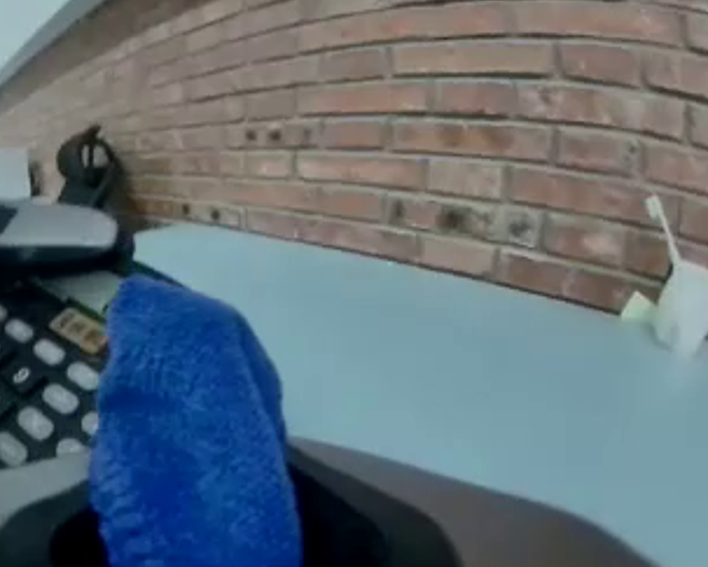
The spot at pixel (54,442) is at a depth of 10 cm.
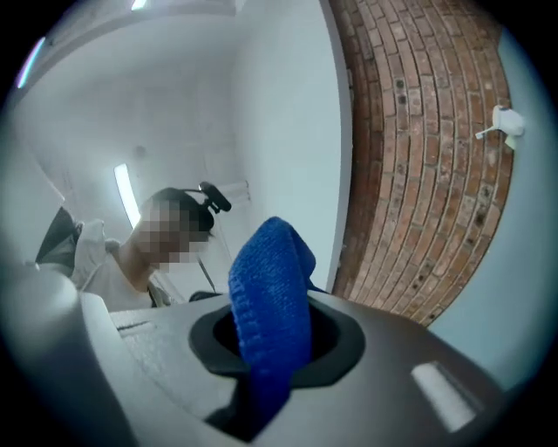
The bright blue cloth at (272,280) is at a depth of 8 cm.
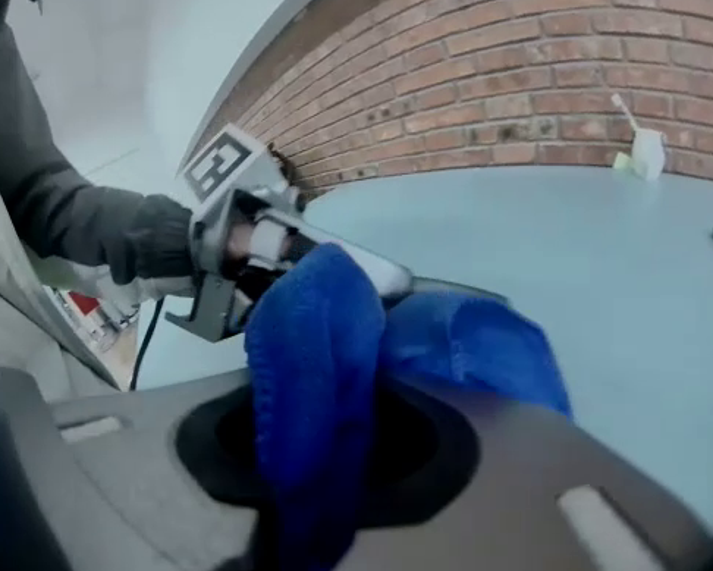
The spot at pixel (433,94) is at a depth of 47 cm.
